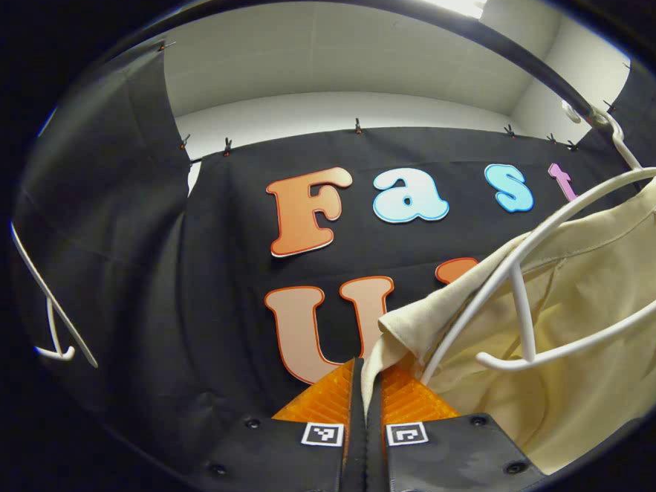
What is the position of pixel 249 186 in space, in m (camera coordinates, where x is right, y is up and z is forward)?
(-0.286, 0.238, 0.792)

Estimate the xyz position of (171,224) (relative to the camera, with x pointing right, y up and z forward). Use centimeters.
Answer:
(-52.9, 8.0, 67.1)

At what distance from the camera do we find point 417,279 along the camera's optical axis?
56.5 cm

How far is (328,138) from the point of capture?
86.5 centimetres

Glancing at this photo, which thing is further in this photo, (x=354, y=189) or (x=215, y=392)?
(x=354, y=189)

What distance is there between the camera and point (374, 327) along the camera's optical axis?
0.527m

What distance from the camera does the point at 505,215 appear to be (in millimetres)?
582

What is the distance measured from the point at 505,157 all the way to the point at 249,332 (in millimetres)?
1098

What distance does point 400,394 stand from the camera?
0.307ft

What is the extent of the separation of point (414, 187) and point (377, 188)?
121 mm

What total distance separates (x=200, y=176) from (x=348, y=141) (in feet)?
2.082

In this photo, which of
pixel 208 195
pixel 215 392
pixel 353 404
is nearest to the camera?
pixel 353 404

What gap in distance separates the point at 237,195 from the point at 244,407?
75.4 centimetres

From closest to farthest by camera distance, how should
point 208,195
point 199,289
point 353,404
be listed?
1. point 353,404
2. point 199,289
3. point 208,195

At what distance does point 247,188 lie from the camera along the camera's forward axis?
78.7 cm

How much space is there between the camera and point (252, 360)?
542 mm

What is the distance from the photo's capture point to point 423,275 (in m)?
0.566

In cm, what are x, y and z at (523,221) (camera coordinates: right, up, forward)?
(60.3, 9.1, 55.4)

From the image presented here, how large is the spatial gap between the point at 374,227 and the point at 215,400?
71.3 centimetres

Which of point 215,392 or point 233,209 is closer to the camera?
point 215,392

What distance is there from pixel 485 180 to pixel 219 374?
105.8 cm

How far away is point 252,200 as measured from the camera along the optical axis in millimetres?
757

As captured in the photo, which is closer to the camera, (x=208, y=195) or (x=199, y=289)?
(x=199, y=289)
